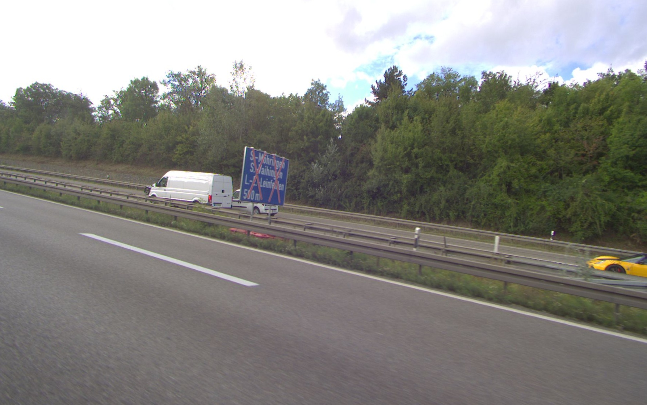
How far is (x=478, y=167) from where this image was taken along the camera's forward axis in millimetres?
32015

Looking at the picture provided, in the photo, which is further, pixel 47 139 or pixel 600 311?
pixel 47 139

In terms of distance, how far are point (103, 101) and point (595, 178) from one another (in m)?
74.7

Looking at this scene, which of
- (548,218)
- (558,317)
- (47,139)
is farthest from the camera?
(47,139)

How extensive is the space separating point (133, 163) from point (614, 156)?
54.5m

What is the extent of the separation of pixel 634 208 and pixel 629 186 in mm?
2632

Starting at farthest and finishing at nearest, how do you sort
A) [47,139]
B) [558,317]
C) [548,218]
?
[47,139] → [548,218] → [558,317]

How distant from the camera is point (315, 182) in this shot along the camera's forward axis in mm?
34344

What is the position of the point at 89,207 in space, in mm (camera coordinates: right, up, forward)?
(-11130, -250, 16938)

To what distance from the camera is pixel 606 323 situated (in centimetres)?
696

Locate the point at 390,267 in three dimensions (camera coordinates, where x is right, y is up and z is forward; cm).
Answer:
(186, -172, 986)

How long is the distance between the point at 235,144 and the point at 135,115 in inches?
1197

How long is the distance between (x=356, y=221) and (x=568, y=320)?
2269 cm

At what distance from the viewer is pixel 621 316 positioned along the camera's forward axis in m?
7.10

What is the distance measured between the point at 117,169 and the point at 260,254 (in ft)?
160

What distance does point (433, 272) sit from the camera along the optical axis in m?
10.2

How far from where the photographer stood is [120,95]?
68513 millimetres

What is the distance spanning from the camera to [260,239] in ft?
38.4

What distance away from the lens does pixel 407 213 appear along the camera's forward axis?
30.7m

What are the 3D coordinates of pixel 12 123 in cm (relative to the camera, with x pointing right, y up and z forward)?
(-6700, 1636, 7704)

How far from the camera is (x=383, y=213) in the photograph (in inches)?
1253

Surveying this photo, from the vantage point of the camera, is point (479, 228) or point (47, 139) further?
point (47, 139)
